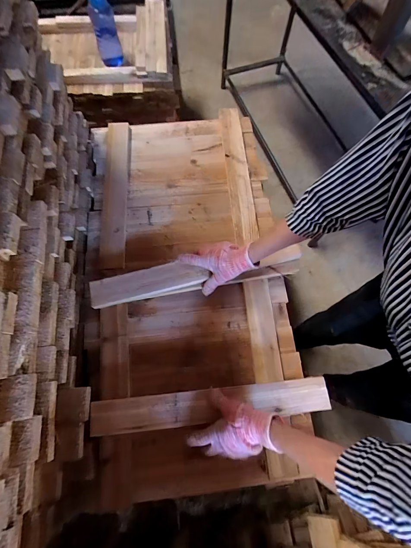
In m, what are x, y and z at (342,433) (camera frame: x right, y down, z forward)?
(0.561, 0.655, 1.110)

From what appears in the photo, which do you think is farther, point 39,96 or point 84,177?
point 84,177

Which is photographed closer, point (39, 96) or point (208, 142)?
point (39, 96)

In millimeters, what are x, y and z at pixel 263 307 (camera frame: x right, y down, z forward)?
(139, 82, 655)

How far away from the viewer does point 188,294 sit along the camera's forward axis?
681 millimetres

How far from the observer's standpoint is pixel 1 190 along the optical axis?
424mm

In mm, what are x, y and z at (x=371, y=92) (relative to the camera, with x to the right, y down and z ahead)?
(479, -522, 781)

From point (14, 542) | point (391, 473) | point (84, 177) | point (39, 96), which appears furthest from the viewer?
point (84, 177)

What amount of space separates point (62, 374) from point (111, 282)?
20.8 centimetres

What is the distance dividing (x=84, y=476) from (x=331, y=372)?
961 mm

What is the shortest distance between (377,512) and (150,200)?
0.757 meters

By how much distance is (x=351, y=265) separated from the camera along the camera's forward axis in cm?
131.8

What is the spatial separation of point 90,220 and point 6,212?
340 millimetres

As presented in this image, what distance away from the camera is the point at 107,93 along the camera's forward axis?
1.175 metres

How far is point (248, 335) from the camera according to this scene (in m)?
0.652

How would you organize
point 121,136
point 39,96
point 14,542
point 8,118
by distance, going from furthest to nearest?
point 121,136 > point 39,96 > point 8,118 > point 14,542

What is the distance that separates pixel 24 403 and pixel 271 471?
485 mm

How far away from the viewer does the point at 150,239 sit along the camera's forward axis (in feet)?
2.386

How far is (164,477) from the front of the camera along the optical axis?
55.5 centimetres

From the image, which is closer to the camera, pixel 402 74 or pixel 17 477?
pixel 17 477

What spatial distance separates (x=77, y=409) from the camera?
53.5 centimetres

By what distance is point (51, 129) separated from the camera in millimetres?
575

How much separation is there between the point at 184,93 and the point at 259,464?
192.5cm
